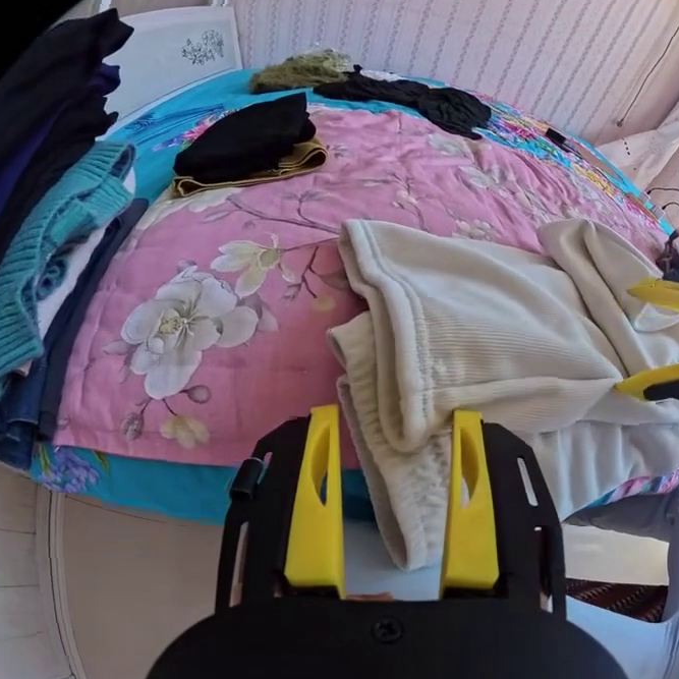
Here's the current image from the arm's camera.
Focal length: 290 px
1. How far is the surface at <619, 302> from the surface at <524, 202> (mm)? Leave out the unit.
350
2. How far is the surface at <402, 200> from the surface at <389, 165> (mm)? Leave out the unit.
130
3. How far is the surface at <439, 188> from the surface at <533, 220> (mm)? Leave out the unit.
199
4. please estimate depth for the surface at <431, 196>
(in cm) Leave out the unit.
41.0
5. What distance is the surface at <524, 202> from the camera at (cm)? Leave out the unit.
48.6
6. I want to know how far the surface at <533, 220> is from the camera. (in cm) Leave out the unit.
45.0
